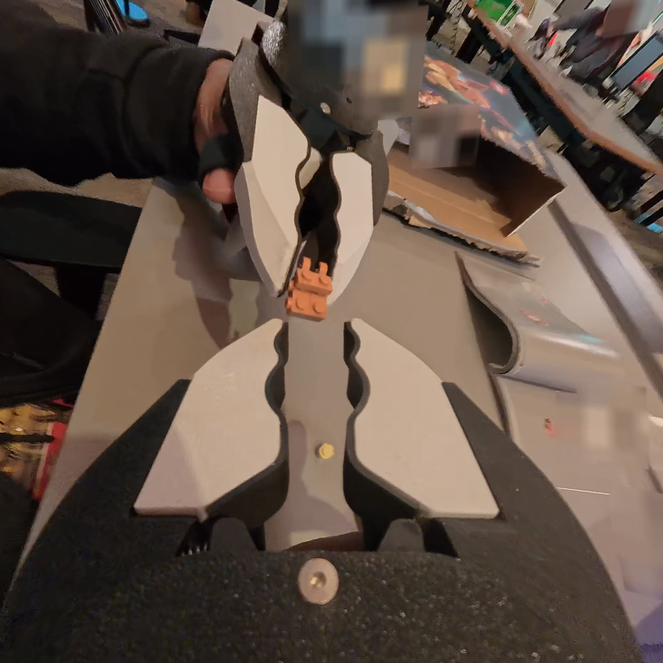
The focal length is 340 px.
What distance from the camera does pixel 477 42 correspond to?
11.163 feet

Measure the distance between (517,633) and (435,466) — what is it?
30 millimetres

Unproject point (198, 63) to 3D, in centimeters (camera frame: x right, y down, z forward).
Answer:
(-8.8, -17.6, 22.9)

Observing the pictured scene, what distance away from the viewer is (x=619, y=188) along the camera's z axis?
96.06 inches

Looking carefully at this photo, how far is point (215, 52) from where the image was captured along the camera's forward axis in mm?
231

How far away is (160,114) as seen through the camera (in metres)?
0.242

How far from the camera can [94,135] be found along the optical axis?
0.830ft

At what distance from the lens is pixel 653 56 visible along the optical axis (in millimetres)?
2488

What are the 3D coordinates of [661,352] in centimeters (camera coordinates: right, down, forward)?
(43.9, 3.2, 47.1)

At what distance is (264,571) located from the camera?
1.90 inches

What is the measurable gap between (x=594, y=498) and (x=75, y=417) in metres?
0.369

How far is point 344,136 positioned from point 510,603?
20.1 centimetres

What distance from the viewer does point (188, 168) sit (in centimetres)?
26.6

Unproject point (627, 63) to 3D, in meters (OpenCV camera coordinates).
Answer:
(2.116, -1.909, 2.641)

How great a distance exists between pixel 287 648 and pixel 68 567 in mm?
38

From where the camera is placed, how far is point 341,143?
0.186 m

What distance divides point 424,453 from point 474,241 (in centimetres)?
37.8

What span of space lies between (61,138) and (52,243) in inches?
4.50
